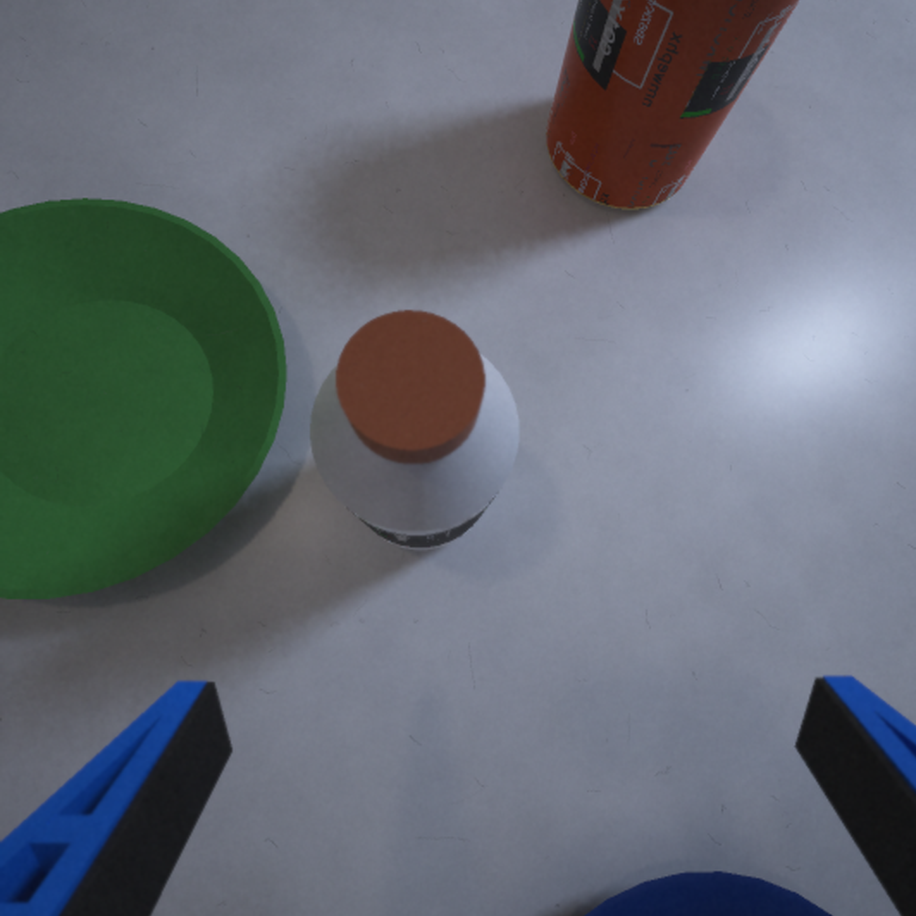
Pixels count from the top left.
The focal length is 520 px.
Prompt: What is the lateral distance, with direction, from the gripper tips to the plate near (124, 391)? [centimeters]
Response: Roughly 14.8 centimeters to the left.

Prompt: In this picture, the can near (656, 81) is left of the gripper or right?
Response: I'm going with right.

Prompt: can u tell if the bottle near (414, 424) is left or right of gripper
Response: I'd say left.

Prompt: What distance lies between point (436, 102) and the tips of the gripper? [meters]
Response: Approximately 0.278 meters.

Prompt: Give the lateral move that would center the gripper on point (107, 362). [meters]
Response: That's 0.156 meters to the left.

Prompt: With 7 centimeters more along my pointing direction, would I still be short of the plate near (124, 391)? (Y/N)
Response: Y

